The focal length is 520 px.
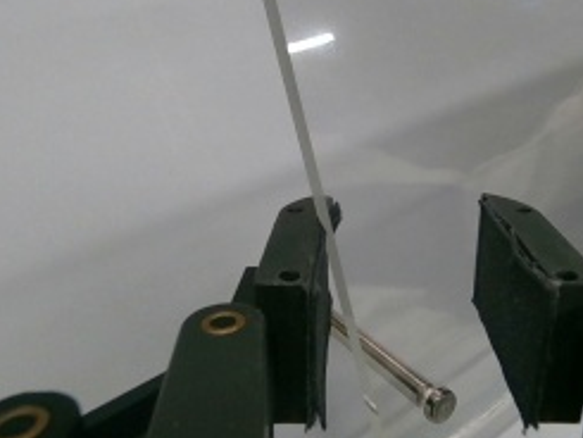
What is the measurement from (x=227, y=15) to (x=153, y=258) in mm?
142

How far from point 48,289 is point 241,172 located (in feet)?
0.24

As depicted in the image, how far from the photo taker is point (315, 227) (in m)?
0.10

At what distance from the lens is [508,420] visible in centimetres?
14.3

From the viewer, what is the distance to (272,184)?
0.632 ft

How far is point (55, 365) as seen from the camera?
0.15 metres

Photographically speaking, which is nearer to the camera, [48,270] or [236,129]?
[48,270]

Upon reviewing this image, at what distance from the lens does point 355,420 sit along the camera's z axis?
14.2 centimetres

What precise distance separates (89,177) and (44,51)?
7.7 centimetres

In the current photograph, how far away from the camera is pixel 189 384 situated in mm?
62

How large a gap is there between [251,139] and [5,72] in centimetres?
10.3

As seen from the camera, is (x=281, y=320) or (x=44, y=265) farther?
(x=44, y=265)

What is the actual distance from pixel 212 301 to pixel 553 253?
10.8cm

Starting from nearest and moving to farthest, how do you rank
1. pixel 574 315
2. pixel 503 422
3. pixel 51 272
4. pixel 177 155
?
pixel 574 315
pixel 503 422
pixel 51 272
pixel 177 155

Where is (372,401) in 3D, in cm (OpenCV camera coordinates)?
(2.3, 5.1, 14.4)

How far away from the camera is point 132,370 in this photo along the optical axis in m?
0.15

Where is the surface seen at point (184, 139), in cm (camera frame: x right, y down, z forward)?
(-4.0, -3.1, 20.4)

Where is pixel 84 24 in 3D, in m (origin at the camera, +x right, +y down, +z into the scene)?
(-0.092, -0.088, 0.242)

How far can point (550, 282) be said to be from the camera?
71mm

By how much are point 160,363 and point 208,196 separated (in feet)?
0.20

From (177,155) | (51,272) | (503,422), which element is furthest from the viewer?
(177,155)

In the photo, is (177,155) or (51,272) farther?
(177,155)

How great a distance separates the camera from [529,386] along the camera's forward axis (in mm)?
78
